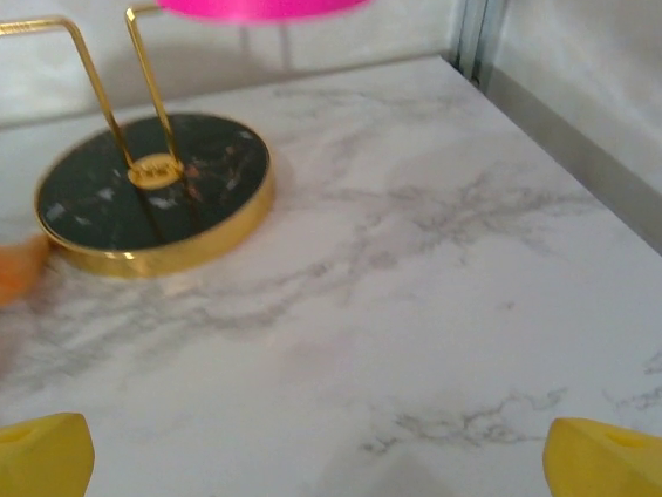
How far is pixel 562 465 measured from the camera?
8.8 cm

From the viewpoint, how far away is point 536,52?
1.342 feet

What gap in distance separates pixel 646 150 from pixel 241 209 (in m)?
0.279

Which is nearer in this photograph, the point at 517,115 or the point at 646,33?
the point at 646,33

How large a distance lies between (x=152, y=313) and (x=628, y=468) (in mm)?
226

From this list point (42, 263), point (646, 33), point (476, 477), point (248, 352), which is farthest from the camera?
point (646, 33)

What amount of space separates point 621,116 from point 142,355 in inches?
14.03

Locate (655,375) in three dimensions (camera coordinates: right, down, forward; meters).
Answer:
(0.153, 0.060, 0.219)

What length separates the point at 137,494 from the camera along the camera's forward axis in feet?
0.596

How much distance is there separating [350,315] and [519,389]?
0.088 m

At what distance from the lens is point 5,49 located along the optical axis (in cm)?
35.7

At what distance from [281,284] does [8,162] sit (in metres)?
0.256

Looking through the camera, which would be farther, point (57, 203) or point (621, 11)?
point (621, 11)

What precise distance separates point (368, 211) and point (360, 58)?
0.737 ft

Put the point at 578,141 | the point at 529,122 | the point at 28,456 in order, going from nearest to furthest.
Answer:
1. the point at 28,456
2. the point at 578,141
3. the point at 529,122

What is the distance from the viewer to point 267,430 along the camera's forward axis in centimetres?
20.1

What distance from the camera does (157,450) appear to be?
7.65 inches

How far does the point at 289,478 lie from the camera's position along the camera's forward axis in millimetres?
186

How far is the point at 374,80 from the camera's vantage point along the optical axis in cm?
43.2

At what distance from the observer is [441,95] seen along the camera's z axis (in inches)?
16.15

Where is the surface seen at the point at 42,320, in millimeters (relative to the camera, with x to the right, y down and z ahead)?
(-157, 39, 243)

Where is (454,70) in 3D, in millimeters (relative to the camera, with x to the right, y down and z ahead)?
(115, -167, 441)

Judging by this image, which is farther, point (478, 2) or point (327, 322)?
point (478, 2)
